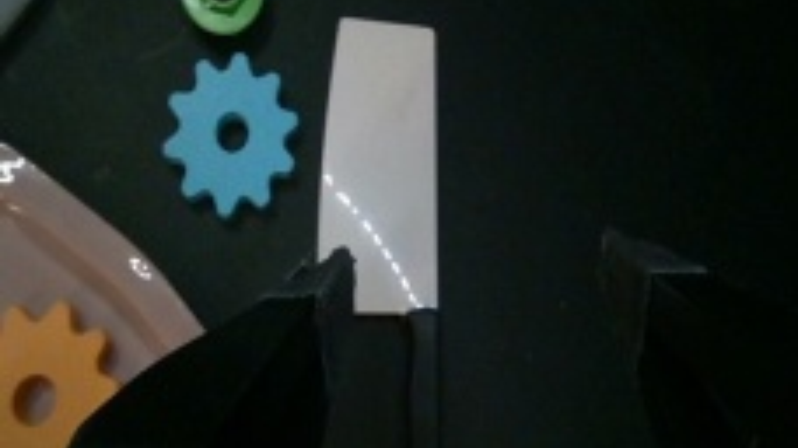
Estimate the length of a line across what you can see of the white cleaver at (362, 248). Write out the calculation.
True size ~ 5.3 cm
Edge pixels: (320, 248), (435, 248)
Size in the image = 435 - 320 = 115 px
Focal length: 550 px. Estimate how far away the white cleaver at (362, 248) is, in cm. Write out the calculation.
Distance = focal length * true size / size in the image = 550 * 5.3 / 115 = 25.3 cm
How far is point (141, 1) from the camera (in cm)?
24.6
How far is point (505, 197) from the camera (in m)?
0.275
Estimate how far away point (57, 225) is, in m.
0.216
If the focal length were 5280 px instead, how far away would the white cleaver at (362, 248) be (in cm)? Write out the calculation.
Distance = focal length * true size / size in the image = 5280 * 5.3 / 115 = 243.3 cm
